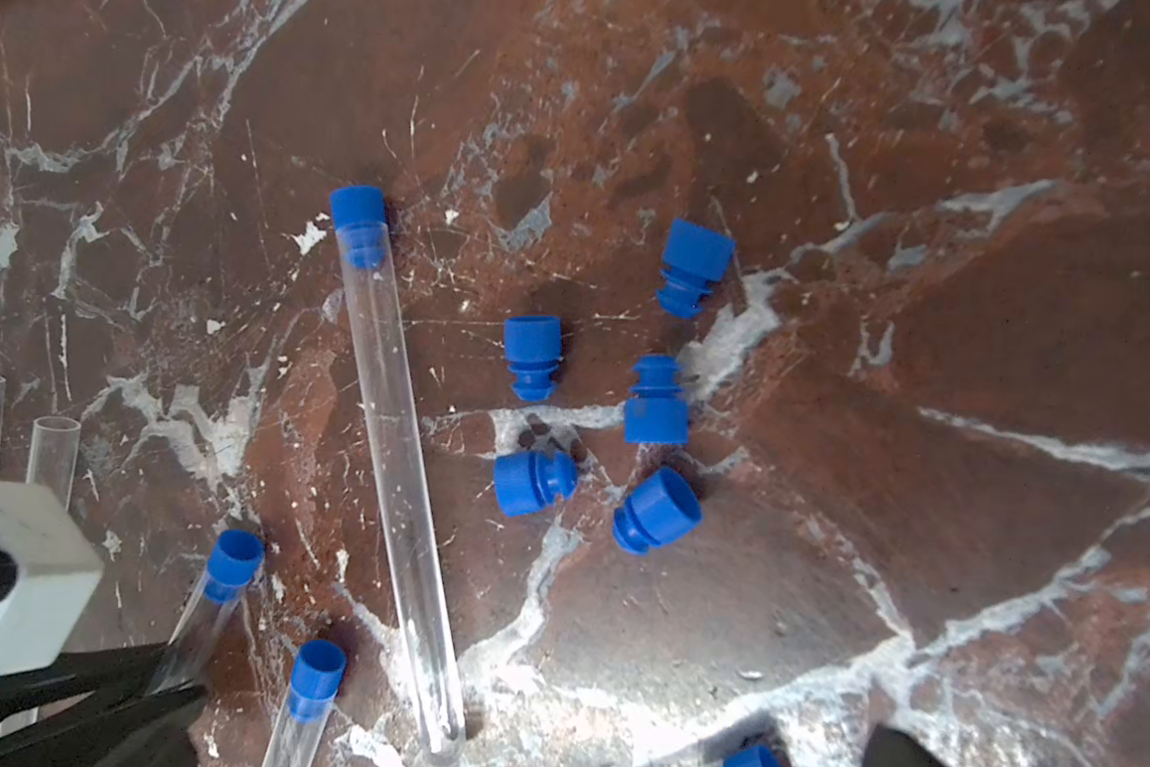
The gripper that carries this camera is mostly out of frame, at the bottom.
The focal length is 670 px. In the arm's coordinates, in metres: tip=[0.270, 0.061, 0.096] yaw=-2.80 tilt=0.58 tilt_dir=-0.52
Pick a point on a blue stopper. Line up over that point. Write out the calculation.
Blue stopper: at (661, 512)
Spot straight below the gripper: (661, 566)
Gap right in the picture ≈ 0.003 m
Gap up in the picture ≈ 0.018 m
Picture right, in the arm's axes = (cos(yaw), sin(yaw)) = (cos(-2.80), sin(-2.80)) = (-0.942, -0.335)
Picture up, in the arm's axes = (-sin(yaw), cos(yaw)) = (0.335, -0.942)
Move = gap right × picture right + gap up × picture up = 0.003 × (-0.942, -0.335) + 0.018 × (0.335, -0.942) = (0.003, -0.018) m
Goal = tip + move = (0.270, 0.061) + (0.003, -0.018) = (0.273, 0.043) m
Distance to move = √(0.003² + (-0.018)²) = 0.018 m
Lined up already (within 0.02 m)? 0.018 < 0.02, so yes
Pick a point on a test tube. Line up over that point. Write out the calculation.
Test tube: at (358, 210)
Spot straight below the gripper: (661, 566)
Gap right in the picture ≈ -0.086 m
Gap up in the picture ≈ 0.091 m
Picture right, in the arm's axes = (cos(yaw), sin(yaw)) = (cos(-2.80), sin(-2.80)) = (-0.942, -0.335)
Picture up, in the arm's axes = (-sin(yaw), cos(yaw)) = (0.335, -0.942)
Move = gap right × picture right + gap up × picture up = -0.086 × (-0.942, -0.335) + 0.091 × (0.335, -0.942) = (0.111, -0.057) m
Goal = tip + move = (0.270, 0.061) + (0.111, -0.057) = (0.381, 0.004) m
Distance to move = √(0.111² + (-0.057)²) = 0.125 m
Lined up already (within 0.02 m)? 0.125 ≥ 0.02, so no
